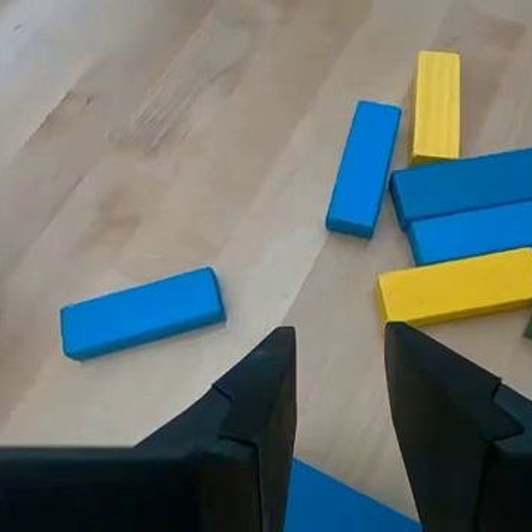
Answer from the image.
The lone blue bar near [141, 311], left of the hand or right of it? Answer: Left
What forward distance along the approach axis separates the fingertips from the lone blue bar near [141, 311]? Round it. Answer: 0.11 meters
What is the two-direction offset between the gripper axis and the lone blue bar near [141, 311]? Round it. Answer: 0.08 meters left and 0.04 meters down
